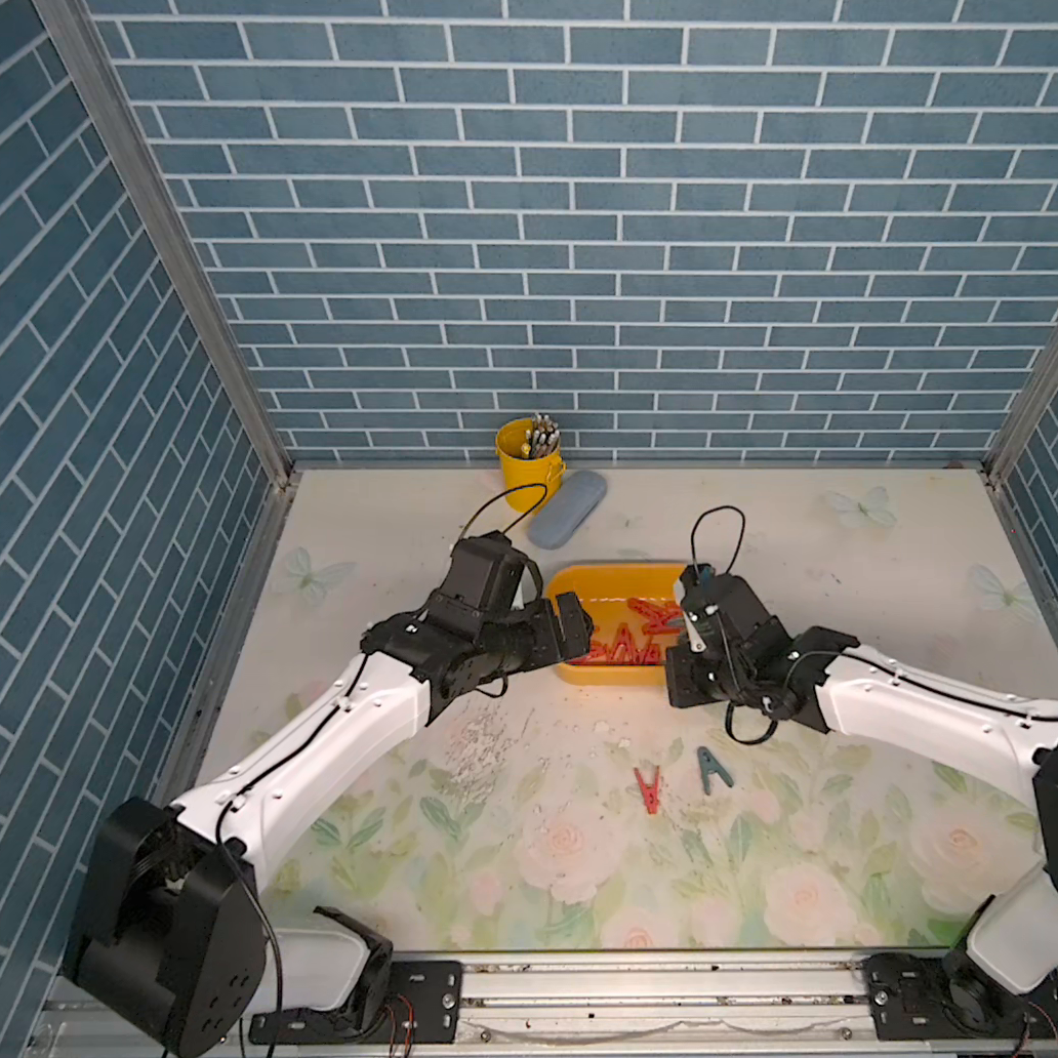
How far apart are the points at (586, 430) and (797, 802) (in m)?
0.64
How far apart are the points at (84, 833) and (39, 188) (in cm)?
66.7
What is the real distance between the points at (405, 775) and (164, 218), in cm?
73.6
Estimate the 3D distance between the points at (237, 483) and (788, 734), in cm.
88.2
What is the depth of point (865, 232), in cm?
96.4
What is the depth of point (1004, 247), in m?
0.98
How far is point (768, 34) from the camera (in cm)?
78.8
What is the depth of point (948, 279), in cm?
101.5
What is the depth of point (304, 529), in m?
1.16
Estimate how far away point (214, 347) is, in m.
1.07
